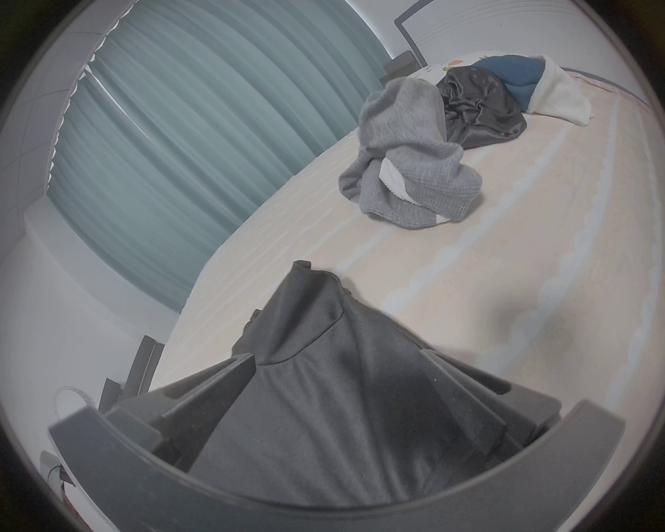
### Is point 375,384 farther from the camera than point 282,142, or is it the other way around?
point 282,142

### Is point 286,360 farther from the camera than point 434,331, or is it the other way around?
point 286,360

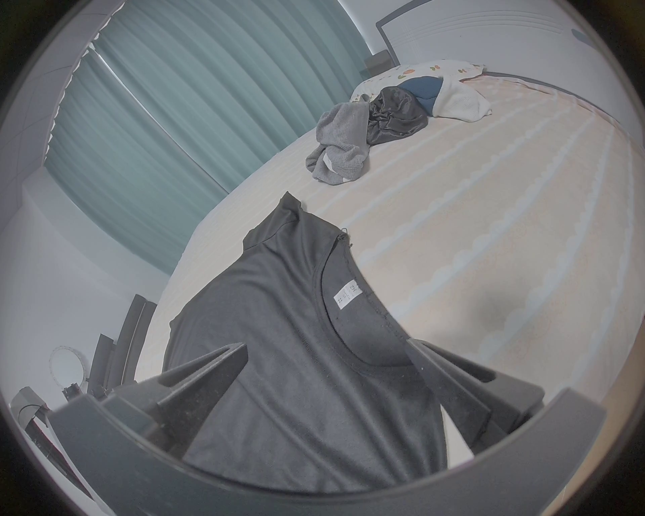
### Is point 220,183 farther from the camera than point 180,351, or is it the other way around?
point 220,183

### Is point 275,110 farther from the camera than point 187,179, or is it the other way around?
point 187,179

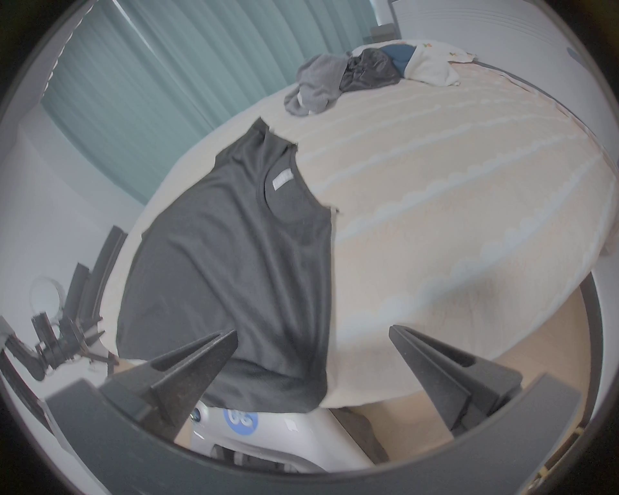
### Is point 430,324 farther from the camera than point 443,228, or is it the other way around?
point 443,228

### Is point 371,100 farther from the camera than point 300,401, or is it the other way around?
point 371,100

